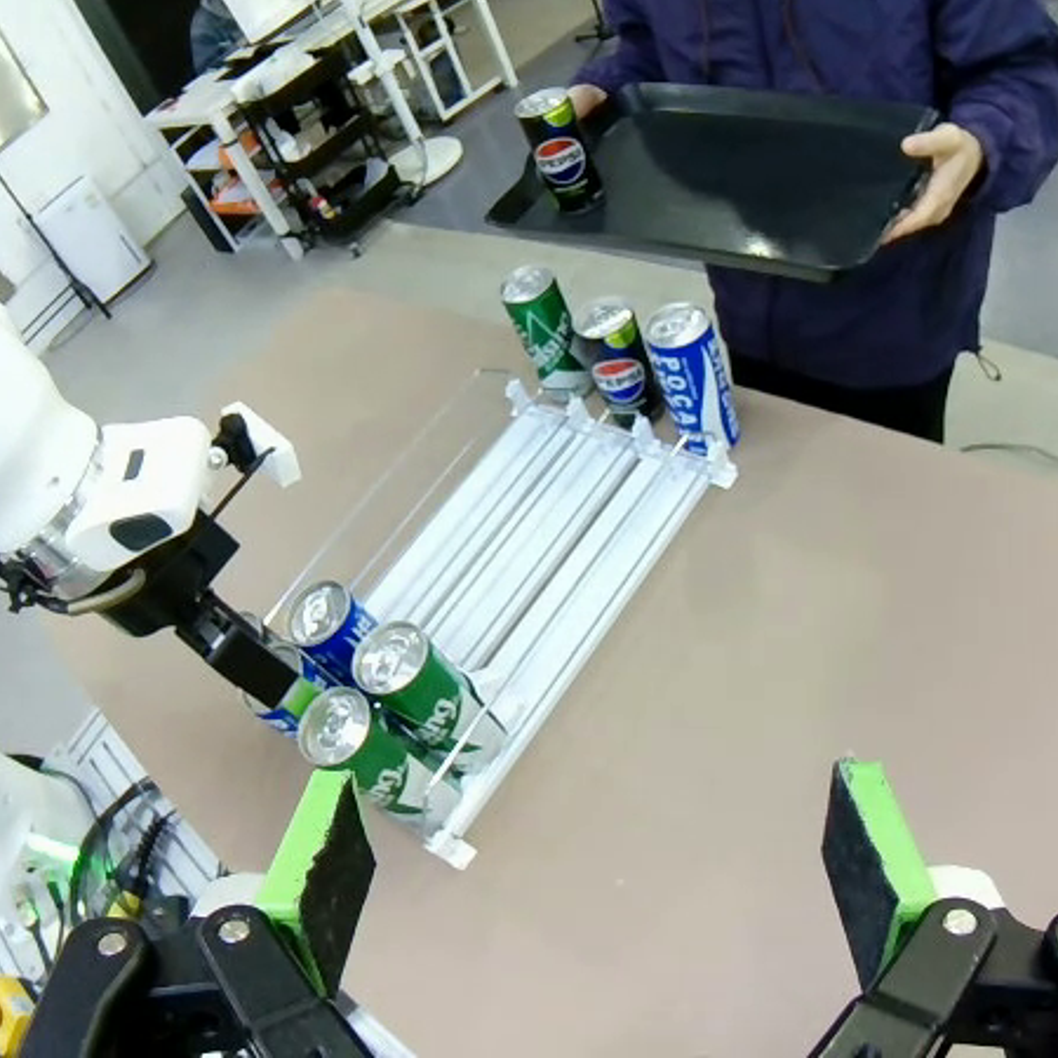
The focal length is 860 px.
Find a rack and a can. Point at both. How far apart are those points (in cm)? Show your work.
Rack: at (537, 518), depth ~ 77.8 cm
Can: at (678, 335), depth ~ 62.1 cm
Gap in the image plane ~ 17.7 cm
Depth gap = 77.8 - 62.1 = 15.7 cm
Total distance = sqrt(gap in the image plane**2 + depth gap**2) = sqrt(17.7**2 + 15.7**2) = 23.7 cm
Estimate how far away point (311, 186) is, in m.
2.709
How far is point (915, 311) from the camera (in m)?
0.739
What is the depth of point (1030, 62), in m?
0.545
